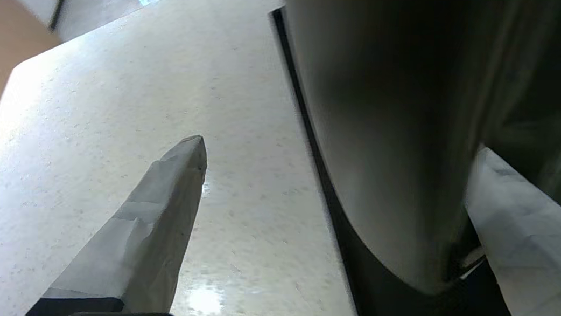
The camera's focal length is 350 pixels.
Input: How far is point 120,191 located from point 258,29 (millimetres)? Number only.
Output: 247
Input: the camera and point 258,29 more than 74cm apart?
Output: no
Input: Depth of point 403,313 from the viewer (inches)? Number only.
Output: 9
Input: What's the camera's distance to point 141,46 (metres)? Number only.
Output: 0.51
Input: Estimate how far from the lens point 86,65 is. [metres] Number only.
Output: 0.54
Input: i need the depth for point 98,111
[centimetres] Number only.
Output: 46
